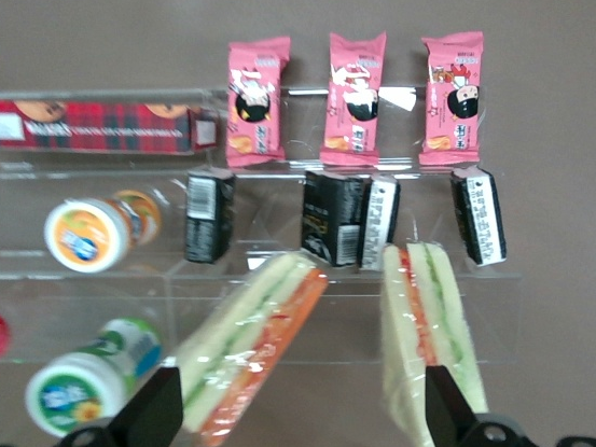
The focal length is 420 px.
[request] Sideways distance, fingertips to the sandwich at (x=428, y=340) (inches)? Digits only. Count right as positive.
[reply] 2.9
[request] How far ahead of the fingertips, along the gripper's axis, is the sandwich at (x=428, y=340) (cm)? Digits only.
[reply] 12.1
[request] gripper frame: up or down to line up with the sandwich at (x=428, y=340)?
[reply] down
